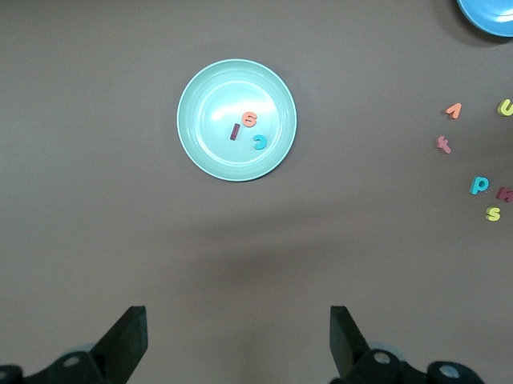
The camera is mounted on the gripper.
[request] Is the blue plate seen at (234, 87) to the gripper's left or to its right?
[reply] Left
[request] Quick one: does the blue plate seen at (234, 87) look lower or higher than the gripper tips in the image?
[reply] Higher
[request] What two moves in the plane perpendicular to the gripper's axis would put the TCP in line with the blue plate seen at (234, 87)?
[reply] 31 mm left; 211 mm up
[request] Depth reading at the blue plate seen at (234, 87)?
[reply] ~518 mm
